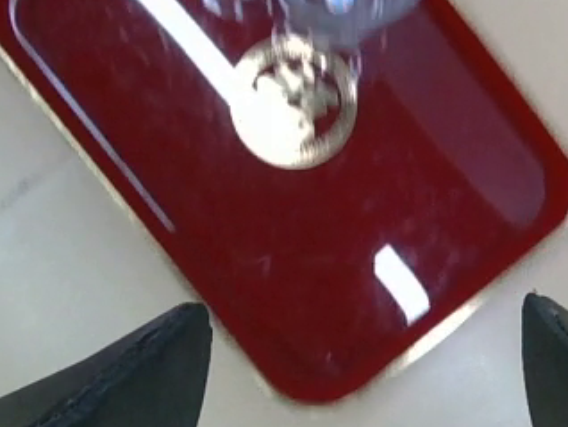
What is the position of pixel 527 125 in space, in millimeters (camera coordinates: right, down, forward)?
(109, -39, 305)

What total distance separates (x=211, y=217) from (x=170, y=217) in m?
0.02

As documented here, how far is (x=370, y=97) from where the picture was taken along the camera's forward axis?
31.4 centimetres

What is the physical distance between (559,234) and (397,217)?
77 mm

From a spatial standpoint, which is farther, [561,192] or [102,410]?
[561,192]

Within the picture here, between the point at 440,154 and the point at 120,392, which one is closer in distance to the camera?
the point at 120,392

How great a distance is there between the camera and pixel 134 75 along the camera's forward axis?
316mm

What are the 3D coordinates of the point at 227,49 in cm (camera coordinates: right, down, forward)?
(-2.4, -7.2, 31.6)

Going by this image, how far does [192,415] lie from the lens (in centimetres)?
13.7

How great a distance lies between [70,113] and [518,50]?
200 mm

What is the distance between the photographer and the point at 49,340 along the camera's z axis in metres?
0.32

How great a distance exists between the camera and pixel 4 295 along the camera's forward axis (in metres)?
0.32

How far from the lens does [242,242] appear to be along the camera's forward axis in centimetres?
31.4

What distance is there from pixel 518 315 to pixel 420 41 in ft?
0.43

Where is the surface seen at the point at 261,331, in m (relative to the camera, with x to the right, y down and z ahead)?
(-0.009, 0.051, 0.312)

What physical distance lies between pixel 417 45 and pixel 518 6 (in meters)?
0.05

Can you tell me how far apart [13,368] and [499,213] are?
0.726ft

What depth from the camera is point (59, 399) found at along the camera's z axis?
9.6cm

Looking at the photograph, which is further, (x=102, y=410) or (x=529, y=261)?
(x=529, y=261)

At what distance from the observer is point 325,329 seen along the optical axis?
31.2 centimetres

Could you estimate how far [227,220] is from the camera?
0.31m
